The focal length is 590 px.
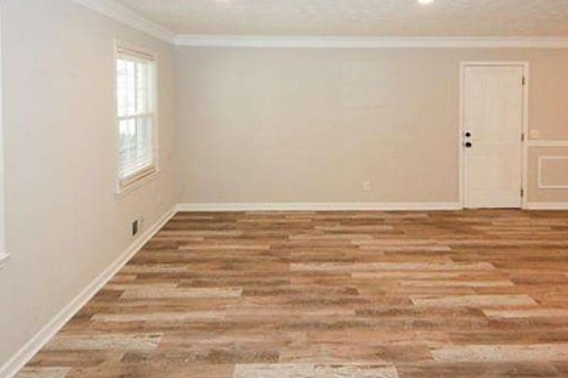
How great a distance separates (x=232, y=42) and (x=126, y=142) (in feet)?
8.68

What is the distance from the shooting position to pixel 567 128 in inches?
317

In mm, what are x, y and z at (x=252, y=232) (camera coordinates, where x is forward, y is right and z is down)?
(6872, -363, 511)

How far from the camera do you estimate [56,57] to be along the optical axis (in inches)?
158

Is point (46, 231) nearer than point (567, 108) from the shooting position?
Yes

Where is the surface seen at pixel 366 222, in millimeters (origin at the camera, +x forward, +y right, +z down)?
(7383, 1054, 426)

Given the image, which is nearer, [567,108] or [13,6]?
[13,6]

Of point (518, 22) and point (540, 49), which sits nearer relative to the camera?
point (518, 22)

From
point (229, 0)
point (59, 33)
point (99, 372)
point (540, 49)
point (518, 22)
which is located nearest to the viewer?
point (99, 372)

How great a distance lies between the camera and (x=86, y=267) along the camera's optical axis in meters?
4.59

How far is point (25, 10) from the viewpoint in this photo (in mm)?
3565

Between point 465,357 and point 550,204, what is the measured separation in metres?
5.44

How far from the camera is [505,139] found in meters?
8.09

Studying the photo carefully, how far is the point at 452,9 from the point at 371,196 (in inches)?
129

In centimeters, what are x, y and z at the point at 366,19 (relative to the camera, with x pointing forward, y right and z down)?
(605, 86, -175)

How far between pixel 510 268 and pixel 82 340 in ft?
12.1

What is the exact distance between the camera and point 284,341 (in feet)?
12.2

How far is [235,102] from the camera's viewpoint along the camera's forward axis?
8.07 meters

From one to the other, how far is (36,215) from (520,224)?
18.6 ft

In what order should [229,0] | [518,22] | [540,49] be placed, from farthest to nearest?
1. [540,49]
2. [518,22]
3. [229,0]

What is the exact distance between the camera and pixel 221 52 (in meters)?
7.98

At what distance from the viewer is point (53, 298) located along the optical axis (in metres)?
3.95

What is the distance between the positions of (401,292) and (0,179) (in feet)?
9.74
